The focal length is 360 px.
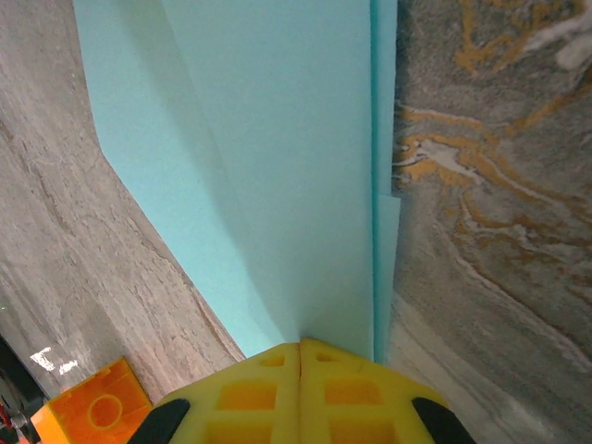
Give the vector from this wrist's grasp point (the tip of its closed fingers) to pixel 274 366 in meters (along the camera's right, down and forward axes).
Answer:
(-0.006, -0.005, -0.018)

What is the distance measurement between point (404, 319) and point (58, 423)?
0.456ft

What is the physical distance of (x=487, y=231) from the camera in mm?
61

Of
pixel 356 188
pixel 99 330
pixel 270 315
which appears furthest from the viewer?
pixel 99 330

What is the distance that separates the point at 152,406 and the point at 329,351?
11.6 cm

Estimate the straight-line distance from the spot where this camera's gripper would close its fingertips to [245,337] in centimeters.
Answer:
2.1

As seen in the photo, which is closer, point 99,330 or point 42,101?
point 42,101

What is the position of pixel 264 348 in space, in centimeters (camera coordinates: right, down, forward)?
(-0.9, 3.6, 10.2)

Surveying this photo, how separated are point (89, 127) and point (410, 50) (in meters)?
0.109

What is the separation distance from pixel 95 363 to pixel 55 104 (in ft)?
0.417

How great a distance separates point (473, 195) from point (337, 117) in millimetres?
28

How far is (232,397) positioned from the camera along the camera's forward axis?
0.071 m

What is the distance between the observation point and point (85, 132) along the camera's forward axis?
4.91 inches

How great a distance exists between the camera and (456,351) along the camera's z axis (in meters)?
0.071

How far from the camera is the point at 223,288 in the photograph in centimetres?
10.5

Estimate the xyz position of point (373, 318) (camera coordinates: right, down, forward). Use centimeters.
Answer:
(1.7, 2.1, 7.9)

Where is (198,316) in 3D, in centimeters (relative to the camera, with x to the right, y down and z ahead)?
(-3.2, 3.1, 11.8)

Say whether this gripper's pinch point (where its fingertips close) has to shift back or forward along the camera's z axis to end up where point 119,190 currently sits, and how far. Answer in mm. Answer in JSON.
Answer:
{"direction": "forward", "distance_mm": 29}

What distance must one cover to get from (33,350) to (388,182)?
10.85 inches

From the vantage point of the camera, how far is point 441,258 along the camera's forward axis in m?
0.067

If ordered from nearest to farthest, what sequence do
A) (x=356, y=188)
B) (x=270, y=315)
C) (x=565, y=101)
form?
(x=565, y=101) < (x=356, y=188) < (x=270, y=315)

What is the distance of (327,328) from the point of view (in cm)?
8.6

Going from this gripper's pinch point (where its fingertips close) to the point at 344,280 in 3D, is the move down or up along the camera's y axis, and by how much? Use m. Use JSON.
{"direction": "up", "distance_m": 0.023}

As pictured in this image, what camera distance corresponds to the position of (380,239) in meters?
0.073

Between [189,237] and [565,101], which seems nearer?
[565,101]

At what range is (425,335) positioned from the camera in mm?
73
